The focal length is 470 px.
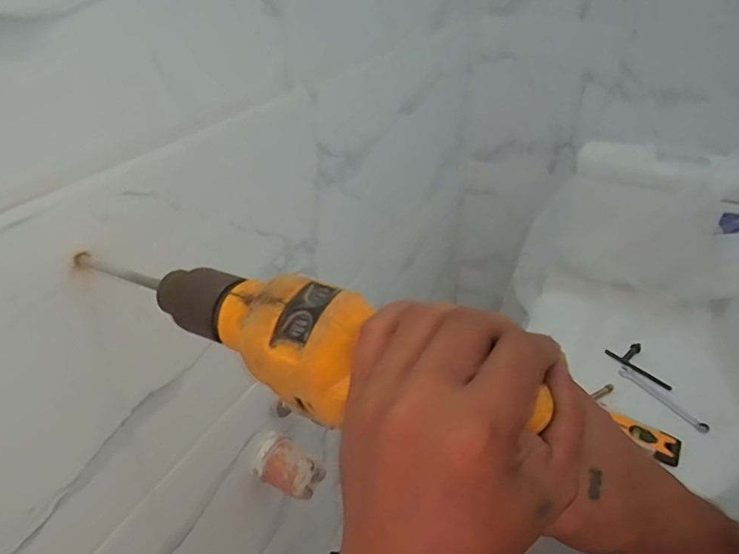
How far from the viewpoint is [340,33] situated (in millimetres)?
1065

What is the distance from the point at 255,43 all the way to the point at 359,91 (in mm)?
724

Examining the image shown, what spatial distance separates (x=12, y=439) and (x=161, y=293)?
164mm

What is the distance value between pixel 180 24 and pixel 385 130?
793 mm

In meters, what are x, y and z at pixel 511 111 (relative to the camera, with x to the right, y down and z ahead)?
(0.295, -0.342, 0.960)

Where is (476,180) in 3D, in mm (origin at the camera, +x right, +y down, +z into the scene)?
(253, -226, 1092)

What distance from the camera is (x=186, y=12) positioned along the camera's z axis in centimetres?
36.6

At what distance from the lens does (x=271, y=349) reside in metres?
0.233

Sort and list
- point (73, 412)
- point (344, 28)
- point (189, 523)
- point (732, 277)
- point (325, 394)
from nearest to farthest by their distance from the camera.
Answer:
point (325, 394) → point (73, 412) → point (189, 523) → point (732, 277) → point (344, 28)

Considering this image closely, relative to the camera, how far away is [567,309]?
0.840m

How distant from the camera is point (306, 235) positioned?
582 mm

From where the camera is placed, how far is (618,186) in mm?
854

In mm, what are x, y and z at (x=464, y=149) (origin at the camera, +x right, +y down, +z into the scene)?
(220, -293, 1071)

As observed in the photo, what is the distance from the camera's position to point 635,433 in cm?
64.4

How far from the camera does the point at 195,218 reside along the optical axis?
425 millimetres

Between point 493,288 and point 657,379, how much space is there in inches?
21.81

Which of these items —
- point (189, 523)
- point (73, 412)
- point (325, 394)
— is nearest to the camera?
point (325, 394)

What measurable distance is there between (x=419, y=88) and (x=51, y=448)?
94.0 centimetres

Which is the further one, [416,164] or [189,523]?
[416,164]

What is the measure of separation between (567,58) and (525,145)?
18.8 cm

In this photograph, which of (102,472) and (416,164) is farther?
(416,164)

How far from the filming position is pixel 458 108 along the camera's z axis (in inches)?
40.42

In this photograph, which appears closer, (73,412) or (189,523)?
(73,412)
